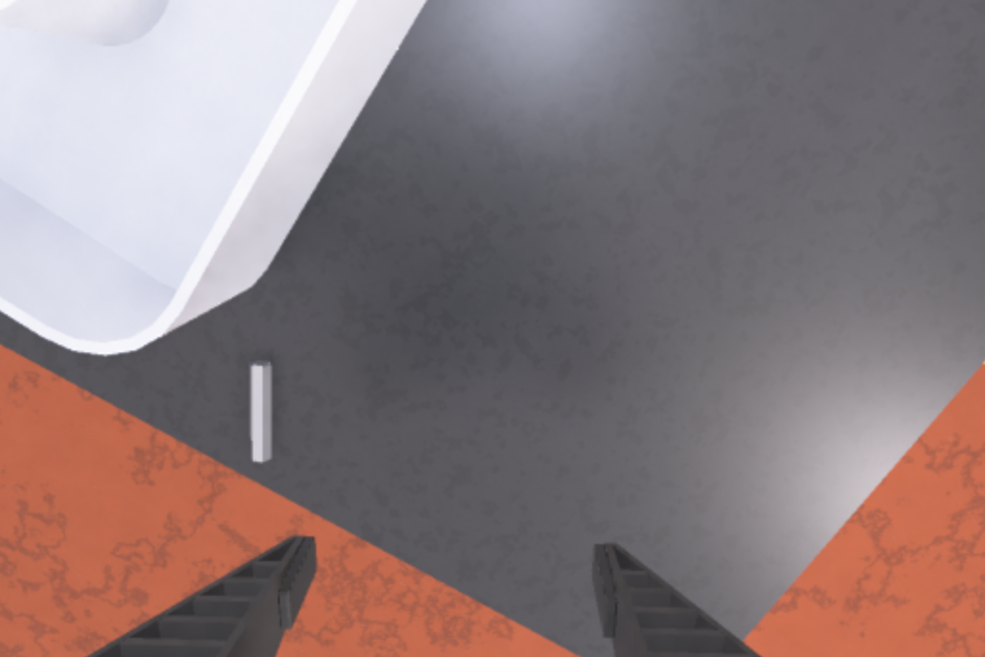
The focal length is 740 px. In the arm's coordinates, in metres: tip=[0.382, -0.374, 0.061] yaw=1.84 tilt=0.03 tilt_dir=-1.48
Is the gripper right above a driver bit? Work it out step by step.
Driver bit: at (259, 410)
Going straight down, the gripper lands at: (474, 447)
Error right in the picture ≈ -0.065 m
Error up in the picture ≈ 0.012 m
Picture right, in the arm's axes = (cos(yaw), sin(yaw)) = (cos(1.84), sin(1.84)) = (-0.266, 0.964)
Picture up, in the arm's axes = (-sin(yaw), cos(yaw)) = (-0.964, -0.266)
Move = error right · picture right + error up · picture up = -0.065 · (-0.266, 0.964) + 0.012 · (-0.964, -0.266) = (0.006, -0.066) m
Goal = tip + move = (0.382, -0.374) + (0.006, -0.066) = (0.388, -0.440) m
Length of the move = √(0.006² + (-0.066)²) = 0.066 m
Lined up (within 0.02 m)? 0.066 ≥ 0.02, so no
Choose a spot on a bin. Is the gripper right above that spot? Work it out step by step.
Bin: at (196, 94)
Going straight down, the gripper lands at: (474, 447)
Error right in the picture ≈ -0.076 m
Error up in the picture ≈ 0.101 m
Picture right, in the arm's axes = (cos(yaw), sin(yaw)) = (cos(1.84), sin(1.84)) = (-0.266, 0.964)
Picture up, in the arm's axes = (-sin(yaw), cos(yaw)) = (-0.964, -0.266)
Move = error right · picture right + error up · picture up = -0.076 · (-0.266, 0.964) + 0.101 · (-0.964, -0.266) = (-0.077, -0.100) m
Goal = tip + move = (0.382, -0.374) + (-0.077, -0.100) = (0.305, -0.474) m
Length of the move = √((-0.077)² + (-0.100)²) = 0.126 m
Lined up (within 0.02 m)? 0.126 ≥ 0.02, so no
